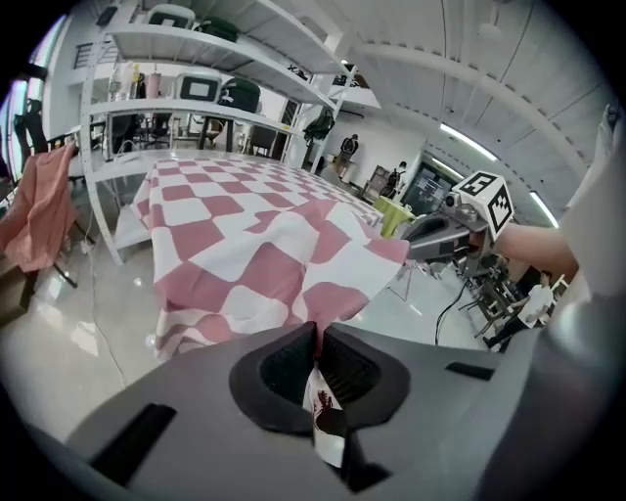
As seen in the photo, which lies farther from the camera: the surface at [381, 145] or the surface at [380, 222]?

The surface at [381, 145]

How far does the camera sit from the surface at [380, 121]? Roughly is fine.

353 cm

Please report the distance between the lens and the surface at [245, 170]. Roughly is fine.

48 cm

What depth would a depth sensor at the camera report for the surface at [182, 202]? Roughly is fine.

21 cm

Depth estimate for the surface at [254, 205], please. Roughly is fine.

29 cm

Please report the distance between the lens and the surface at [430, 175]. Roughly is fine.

478 cm

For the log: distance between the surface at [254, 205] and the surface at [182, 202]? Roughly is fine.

14 cm

